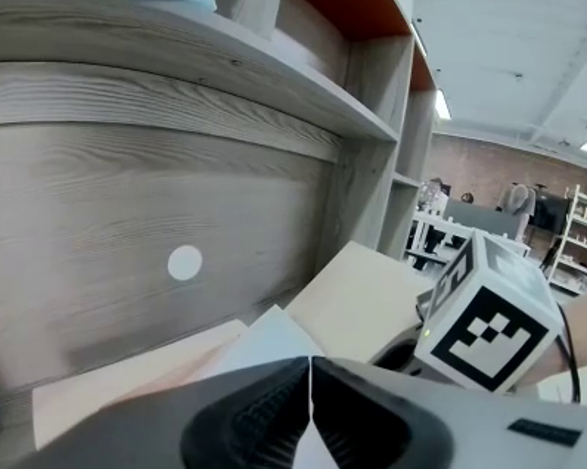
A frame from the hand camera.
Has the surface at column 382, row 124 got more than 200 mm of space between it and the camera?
yes

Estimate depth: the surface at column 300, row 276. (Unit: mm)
Depth: 494 mm.

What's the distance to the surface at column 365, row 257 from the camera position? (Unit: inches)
Roughly 15.8 in.

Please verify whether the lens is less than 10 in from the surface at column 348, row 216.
no

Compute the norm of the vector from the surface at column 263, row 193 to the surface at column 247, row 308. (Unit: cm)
I get 21.0 cm.

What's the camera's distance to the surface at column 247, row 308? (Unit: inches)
Estimated at 15.6 in.

